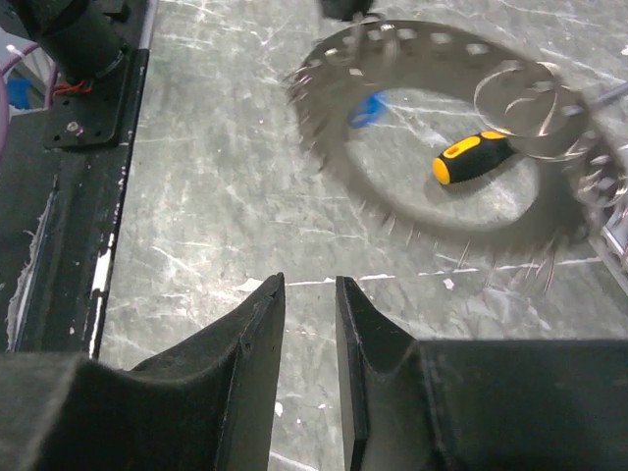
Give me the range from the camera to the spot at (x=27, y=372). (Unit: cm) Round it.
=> About 3 cm from the camera.
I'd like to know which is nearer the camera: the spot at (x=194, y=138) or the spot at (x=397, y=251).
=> The closer one is the spot at (x=397, y=251).
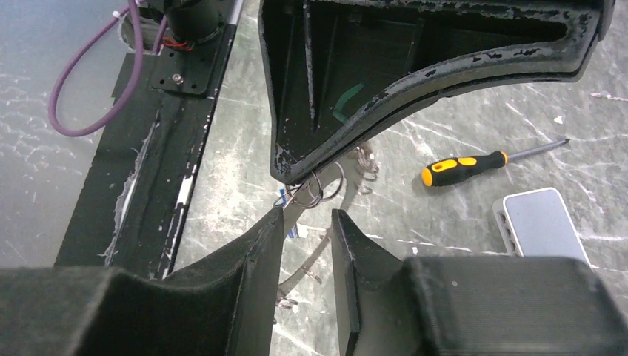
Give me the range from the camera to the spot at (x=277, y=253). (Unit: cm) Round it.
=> About 13 cm from the camera.
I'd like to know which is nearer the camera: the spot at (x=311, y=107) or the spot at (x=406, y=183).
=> The closer one is the spot at (x=311, y=107).
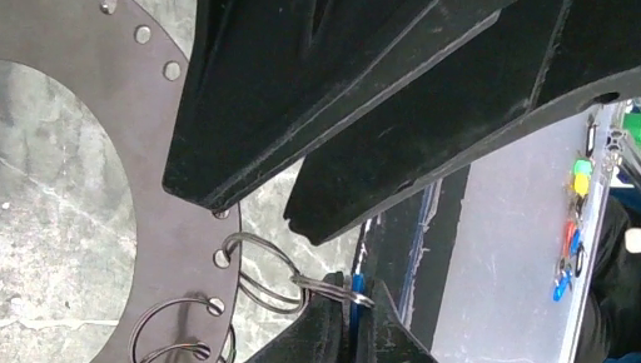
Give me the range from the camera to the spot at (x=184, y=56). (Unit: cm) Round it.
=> About 25 cm from the camera.
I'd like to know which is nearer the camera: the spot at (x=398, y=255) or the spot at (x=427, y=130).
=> The closer one is the spot at (x=427, y=130).
